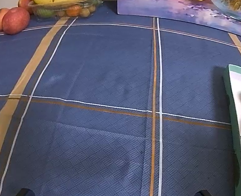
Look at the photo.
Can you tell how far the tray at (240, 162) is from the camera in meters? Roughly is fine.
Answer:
0.18
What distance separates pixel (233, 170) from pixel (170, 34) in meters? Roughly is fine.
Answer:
0.29
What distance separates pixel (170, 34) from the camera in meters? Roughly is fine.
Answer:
0.38
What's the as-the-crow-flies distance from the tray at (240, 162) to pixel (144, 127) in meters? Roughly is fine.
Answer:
0.13
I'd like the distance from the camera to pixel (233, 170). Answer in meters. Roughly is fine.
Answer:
0.20
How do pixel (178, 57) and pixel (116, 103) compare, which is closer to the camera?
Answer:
pixel (116, 103)
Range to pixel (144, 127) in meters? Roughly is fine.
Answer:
0.24
